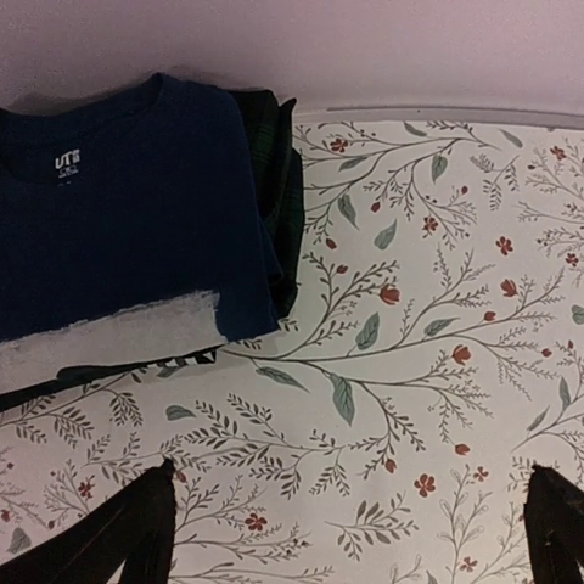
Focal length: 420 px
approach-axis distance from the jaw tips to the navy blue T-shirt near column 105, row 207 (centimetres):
16
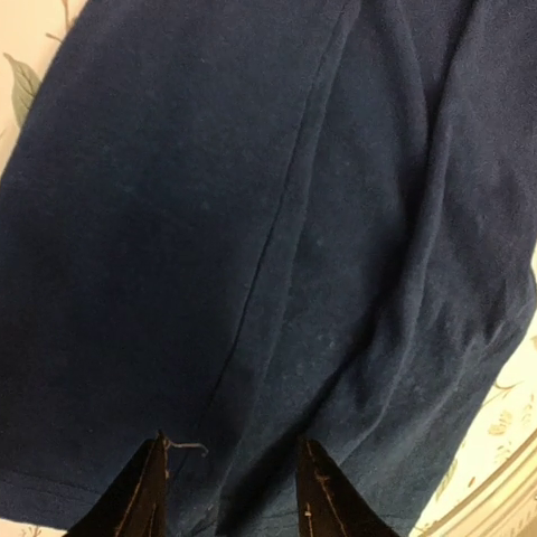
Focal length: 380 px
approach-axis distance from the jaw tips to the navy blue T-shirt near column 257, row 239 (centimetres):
5
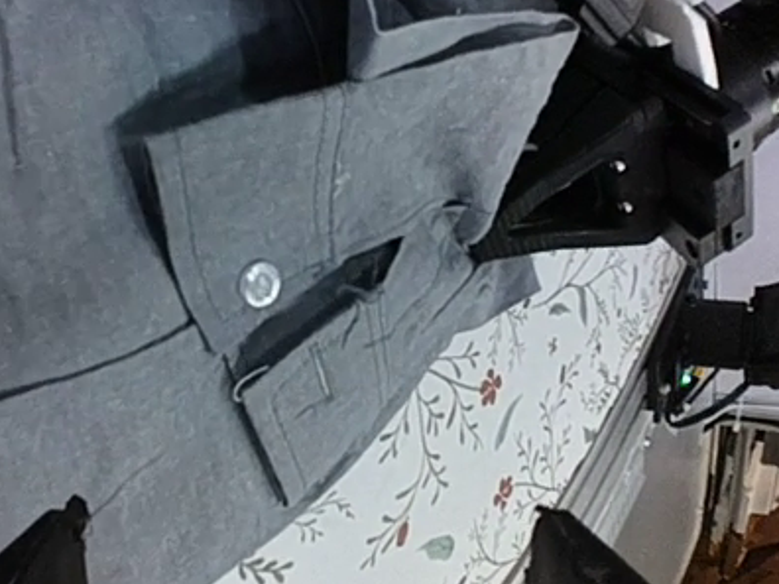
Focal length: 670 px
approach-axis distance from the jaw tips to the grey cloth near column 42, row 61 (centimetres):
7
